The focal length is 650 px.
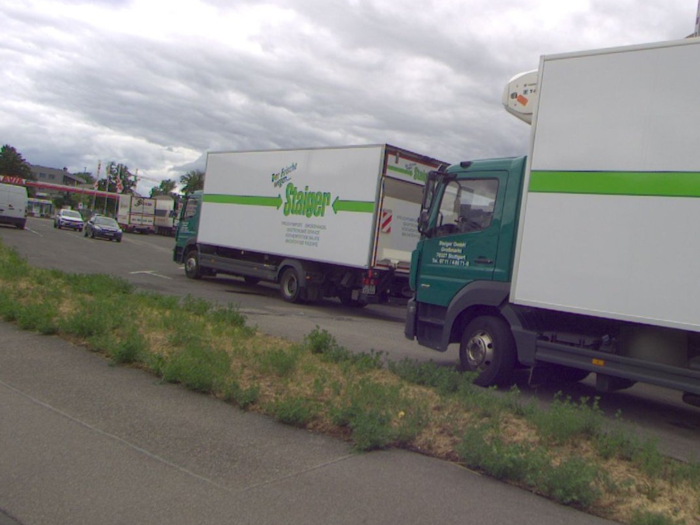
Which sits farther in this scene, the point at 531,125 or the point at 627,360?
the point at 531,125

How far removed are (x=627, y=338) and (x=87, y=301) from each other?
6940 millimetres

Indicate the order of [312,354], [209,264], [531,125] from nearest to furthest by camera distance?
[531,125], [312,354], [209,264]

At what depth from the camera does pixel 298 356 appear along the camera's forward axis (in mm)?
6531

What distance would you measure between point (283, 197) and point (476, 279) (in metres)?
10.1

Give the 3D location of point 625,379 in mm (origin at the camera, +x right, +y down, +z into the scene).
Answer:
(2670, 1089, 5956)

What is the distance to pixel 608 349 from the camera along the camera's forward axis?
611 centimetres

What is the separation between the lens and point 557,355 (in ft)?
21.2

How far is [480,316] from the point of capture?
7928 mm

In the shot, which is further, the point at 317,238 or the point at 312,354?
the point at 317,238

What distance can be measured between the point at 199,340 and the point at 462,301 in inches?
115

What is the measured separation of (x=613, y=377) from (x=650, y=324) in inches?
29.1

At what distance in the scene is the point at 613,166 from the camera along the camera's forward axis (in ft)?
19.9

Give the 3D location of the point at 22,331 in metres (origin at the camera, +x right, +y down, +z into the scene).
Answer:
(-3.61, 0.75, 7.95)

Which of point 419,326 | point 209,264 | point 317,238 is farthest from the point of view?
point 209,264

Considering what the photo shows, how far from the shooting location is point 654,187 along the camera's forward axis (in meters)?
5.72

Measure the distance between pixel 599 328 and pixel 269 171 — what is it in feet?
39.2

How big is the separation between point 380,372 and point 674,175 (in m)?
3.45

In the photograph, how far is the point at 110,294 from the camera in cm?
1098

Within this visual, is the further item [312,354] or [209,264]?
[209,264]

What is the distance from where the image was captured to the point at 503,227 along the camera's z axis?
708cm

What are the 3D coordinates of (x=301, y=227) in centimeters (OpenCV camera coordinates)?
(-111, -80, 1609)

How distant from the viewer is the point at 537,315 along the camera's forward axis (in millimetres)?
7126
